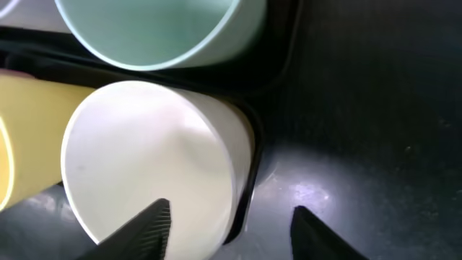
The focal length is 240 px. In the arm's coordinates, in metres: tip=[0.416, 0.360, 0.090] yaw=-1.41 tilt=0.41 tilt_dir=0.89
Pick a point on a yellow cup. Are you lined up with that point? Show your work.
Yellow cup: at (39, 102)
Spot straight below the gripper: (257, 169)
Gap right in the picture ≈ -0.104 m
Gap up in the picture ≈ 0.042 m
Picture right, in the arm's axes = (cos(yaw), sin(yaw)) = (cos(-1.41), sin(-1.41)) = (0.160, -0.987)
Picture up, in the arm's axes = (-sin(yaw), cos(yaw)) = (0.987, 0.160)
Move = gap right × picture right + gap up × picture up = -0.104 × (0.160, -0.987) + 0.042 × (0.987, 0.160) = (0.025, 0.109) m
Goal = tip + move = (0.416, 0.360) + (0.025, 0.109) = (0.441, 0.469) m
Length of the move = √(0.025² + 0.109²) = 0.112 m
Lined up (within 0.02 m)? 0.112 ≥ 0.02, so no
